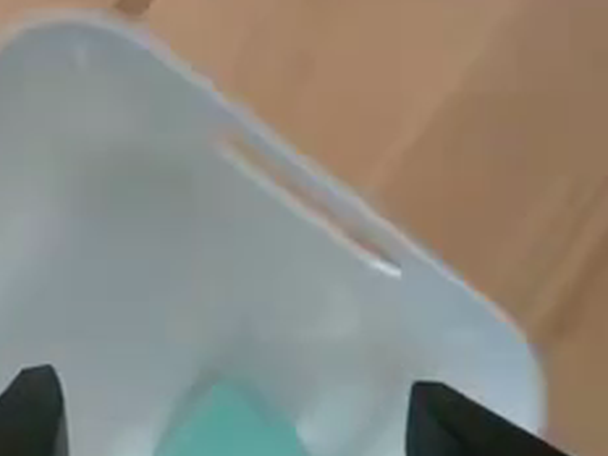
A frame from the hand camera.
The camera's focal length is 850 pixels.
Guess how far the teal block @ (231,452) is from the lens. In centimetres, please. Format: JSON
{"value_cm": 22.9}
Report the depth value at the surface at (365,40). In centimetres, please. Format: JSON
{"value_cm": 25.8}
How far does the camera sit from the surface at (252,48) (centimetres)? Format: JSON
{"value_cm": 25.4}
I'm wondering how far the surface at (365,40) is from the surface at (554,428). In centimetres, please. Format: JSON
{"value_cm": 12.8}
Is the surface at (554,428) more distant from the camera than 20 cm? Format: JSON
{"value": true}
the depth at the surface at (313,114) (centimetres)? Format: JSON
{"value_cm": 25.4}
